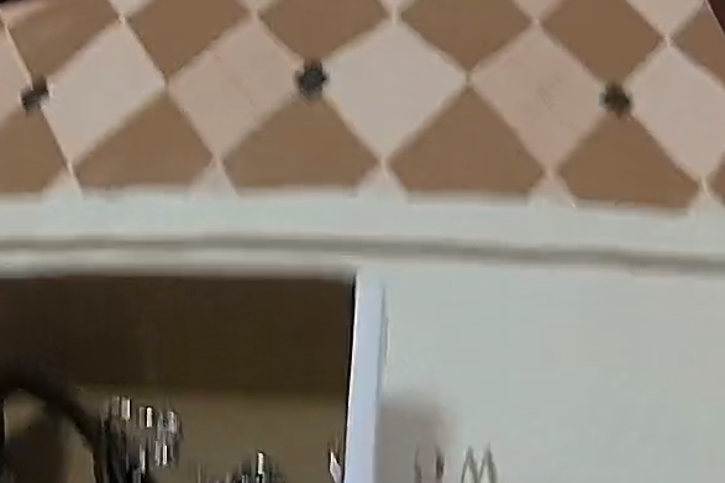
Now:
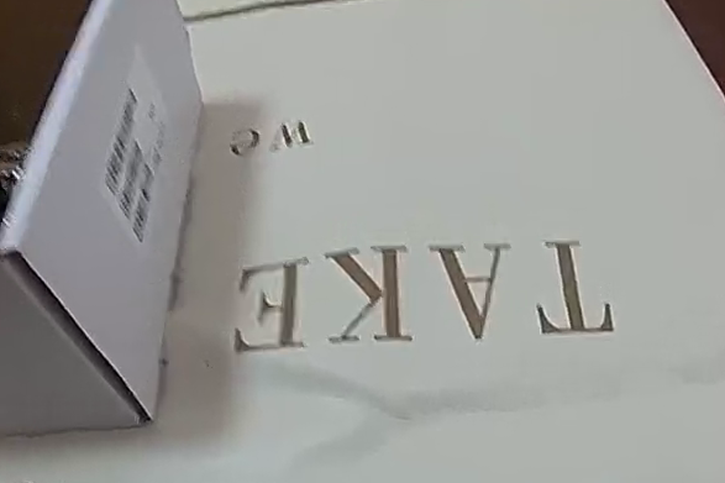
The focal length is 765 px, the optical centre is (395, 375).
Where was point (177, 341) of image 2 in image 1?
out of view
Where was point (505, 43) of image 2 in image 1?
[689, 366]
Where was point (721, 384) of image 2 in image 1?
out of view
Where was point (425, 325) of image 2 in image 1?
out of view
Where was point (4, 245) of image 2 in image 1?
out of view
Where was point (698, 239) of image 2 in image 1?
out of view
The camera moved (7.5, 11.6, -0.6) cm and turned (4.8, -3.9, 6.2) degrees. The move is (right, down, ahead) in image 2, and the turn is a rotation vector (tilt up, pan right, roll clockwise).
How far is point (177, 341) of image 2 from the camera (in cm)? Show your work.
Same point in image 1: out of view, so can't triangulate
Depth by eye ≈ 19.3 cm
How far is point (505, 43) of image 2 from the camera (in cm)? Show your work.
Same point in image 1: (689, 366)
Lens distortion: too large to triangulate
Depth by eye ≈ 23.6 cm
